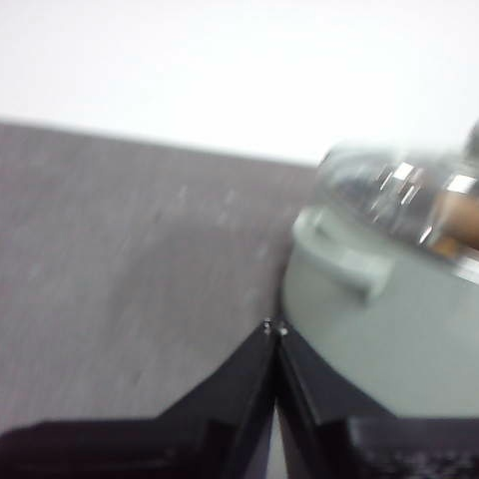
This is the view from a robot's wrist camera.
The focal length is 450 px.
How far to the left or right of where the gripper is pointing is the steamer at <407, 330>?
=> right: 7.8 cm
How far is it, along the gripper's heading, from the fingertips to the steamer at <407, 330>?
=> 11.7 cm
